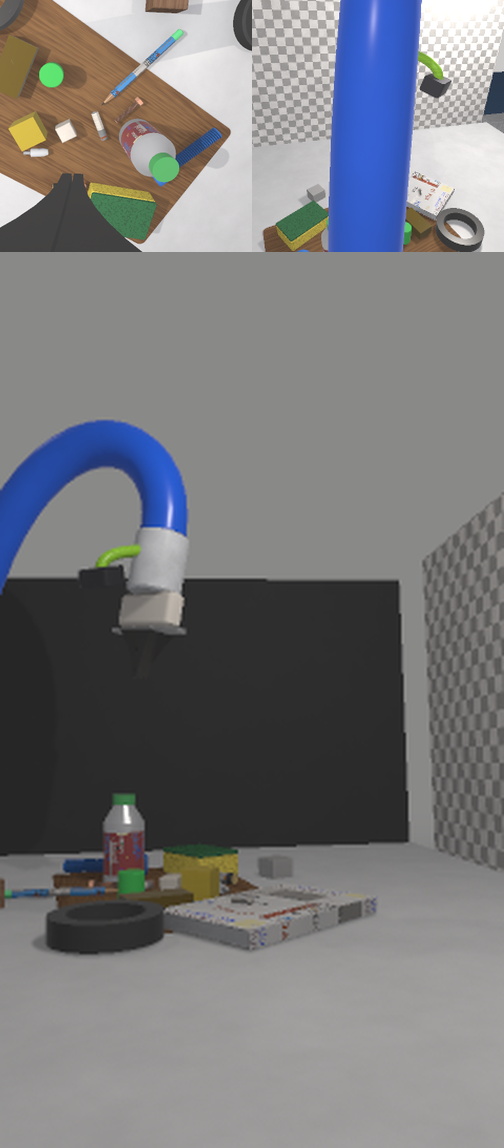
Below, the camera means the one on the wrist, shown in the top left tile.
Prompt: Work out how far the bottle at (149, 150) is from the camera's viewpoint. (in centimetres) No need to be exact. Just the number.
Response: 30

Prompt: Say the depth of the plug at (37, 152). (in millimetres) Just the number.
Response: 355

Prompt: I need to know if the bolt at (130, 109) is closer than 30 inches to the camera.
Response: yes

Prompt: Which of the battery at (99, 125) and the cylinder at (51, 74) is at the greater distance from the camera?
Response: battery

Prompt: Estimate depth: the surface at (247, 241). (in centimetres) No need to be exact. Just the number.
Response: 51

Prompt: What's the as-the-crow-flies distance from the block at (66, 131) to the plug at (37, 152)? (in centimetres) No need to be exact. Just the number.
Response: 6

